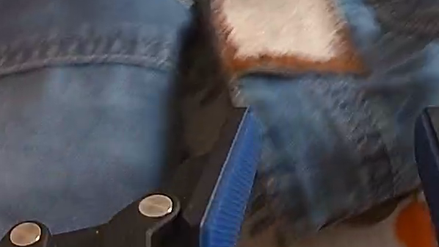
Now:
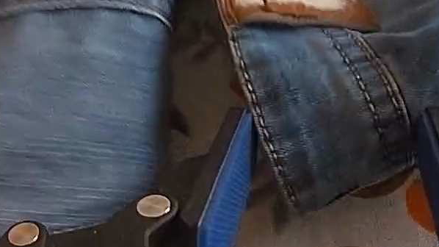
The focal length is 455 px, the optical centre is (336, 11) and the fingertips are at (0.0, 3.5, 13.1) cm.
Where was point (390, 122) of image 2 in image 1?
[379, 158]
